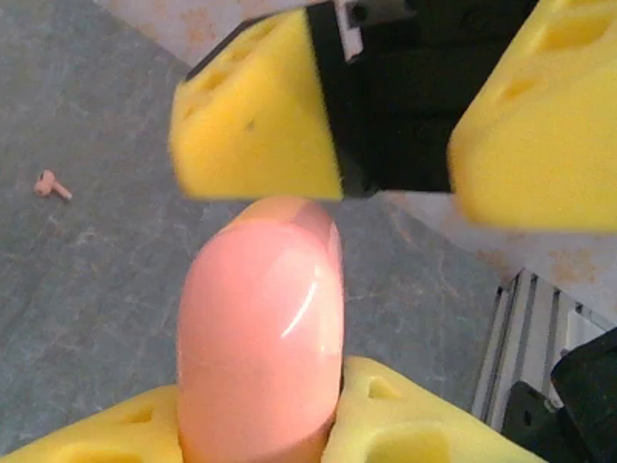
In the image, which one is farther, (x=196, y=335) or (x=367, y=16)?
(x=367, y=16)

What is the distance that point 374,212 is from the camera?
2.359ft

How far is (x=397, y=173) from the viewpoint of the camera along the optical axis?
0.194 m

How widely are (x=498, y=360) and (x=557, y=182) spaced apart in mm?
564

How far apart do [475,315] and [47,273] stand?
0.428 m

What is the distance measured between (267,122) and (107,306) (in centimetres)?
32.8

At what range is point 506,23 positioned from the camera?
15.6 cm

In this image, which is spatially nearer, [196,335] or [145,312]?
[196,335]

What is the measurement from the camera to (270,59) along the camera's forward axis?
156 millimetres

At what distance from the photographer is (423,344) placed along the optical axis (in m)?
0.580

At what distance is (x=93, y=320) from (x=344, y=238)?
297mm

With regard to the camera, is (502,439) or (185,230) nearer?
(502,439)

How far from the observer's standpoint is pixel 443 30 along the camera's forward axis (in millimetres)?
166

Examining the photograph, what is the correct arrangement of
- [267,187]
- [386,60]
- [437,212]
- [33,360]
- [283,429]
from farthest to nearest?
[437,212] > [33,360] > [386,60] > [267,187] > [283,429]

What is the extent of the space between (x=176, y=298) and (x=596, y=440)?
1.005ft

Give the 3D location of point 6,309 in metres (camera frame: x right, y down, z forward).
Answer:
(-0.206, 0.054, 0.400)

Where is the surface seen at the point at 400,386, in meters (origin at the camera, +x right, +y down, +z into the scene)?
(0.012, 0.021, 0.086)

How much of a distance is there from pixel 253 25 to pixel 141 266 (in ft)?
1.139

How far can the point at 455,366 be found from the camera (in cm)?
58.0

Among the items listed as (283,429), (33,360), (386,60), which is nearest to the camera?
(283,429)

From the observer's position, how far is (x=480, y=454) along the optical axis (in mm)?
70

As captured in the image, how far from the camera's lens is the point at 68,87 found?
0.621 metres

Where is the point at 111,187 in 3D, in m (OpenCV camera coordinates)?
(-0.180, -0.040, 0.540)
